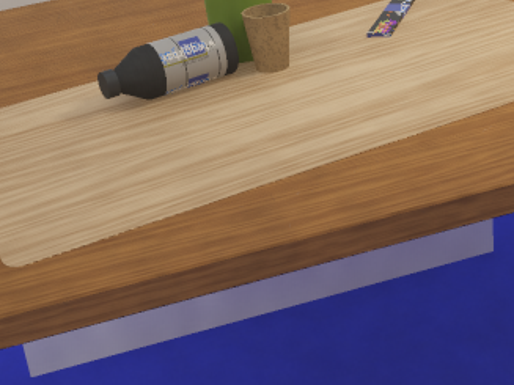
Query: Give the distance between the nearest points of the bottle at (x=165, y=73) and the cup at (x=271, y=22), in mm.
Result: 19
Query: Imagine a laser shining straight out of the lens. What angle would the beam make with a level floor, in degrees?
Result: 26
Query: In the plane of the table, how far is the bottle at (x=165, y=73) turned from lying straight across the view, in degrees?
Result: 31
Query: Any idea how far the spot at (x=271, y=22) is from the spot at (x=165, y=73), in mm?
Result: 128
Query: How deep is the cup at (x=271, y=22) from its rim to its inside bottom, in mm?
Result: 59
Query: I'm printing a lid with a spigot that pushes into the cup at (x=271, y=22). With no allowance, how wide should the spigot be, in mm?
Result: 47
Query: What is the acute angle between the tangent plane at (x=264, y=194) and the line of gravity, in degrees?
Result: 89
